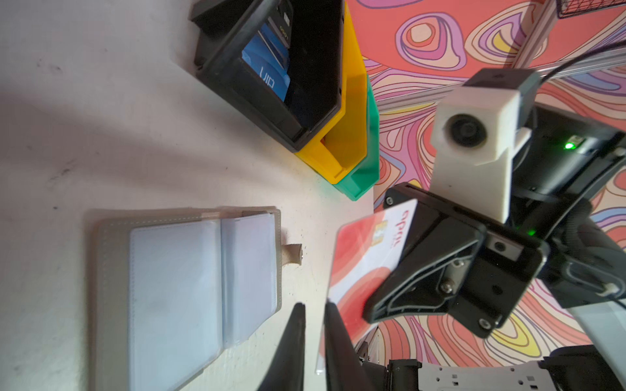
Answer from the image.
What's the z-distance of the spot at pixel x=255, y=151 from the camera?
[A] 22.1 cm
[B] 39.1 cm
[A]

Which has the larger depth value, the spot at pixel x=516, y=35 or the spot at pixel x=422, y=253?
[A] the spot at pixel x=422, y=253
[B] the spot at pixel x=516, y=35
[B]

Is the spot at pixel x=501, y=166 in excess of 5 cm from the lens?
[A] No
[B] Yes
[B]

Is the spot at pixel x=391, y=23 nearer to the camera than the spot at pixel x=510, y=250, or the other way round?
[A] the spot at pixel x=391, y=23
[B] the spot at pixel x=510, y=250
[B]

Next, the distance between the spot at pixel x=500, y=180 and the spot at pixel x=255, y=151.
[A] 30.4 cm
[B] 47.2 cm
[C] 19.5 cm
[C]

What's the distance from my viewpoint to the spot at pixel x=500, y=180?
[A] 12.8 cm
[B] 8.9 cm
[A]

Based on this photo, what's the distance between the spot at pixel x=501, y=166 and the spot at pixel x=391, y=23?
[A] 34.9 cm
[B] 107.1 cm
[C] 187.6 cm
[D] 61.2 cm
[D]

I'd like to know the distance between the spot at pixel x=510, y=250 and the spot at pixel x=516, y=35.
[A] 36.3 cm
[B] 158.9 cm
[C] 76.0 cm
[C]

